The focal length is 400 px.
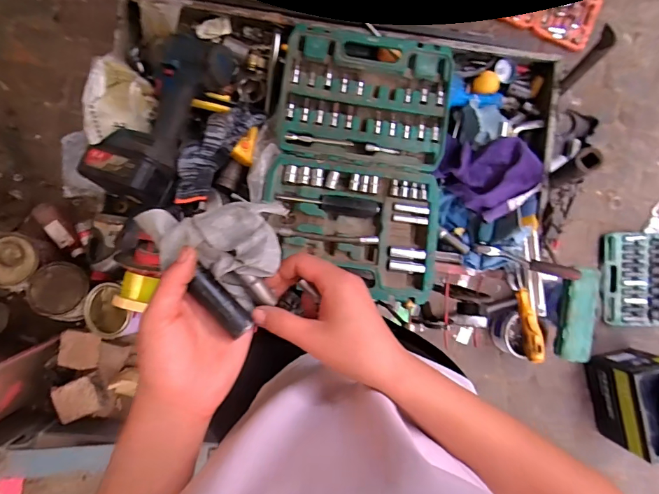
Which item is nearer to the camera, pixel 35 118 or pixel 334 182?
pixel 334 182

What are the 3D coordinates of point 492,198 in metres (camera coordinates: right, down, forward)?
(0.239, -0.071, 0.588)

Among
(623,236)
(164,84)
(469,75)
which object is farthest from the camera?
(623,236)

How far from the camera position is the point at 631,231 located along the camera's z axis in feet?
4.272

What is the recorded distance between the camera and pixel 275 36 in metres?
0.625

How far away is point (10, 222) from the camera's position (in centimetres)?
125.0

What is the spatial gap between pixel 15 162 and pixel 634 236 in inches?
77.19

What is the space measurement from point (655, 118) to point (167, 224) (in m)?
1.619

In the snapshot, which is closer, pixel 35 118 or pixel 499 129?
pixel 499 129

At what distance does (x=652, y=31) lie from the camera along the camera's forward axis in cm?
128.8

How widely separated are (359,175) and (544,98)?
34.0 cm

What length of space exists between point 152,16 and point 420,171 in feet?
1.432

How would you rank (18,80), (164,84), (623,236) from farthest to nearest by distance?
1. (623,236)
2. (18,80)
3. (164,84)

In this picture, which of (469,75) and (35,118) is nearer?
(469,75)

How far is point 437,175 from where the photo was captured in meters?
0.602

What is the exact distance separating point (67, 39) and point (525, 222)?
4.522ft

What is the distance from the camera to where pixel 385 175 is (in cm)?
58.1

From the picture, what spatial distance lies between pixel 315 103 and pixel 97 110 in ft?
0.985

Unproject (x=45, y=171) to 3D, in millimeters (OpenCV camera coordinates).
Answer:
(-897, -239, 1261)

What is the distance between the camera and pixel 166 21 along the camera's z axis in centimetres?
57.7

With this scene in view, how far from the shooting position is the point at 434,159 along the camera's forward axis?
0.592 m

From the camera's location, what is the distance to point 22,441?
112.9cm

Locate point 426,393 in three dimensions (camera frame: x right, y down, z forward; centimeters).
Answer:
(7.7, 11.7, 31.9)
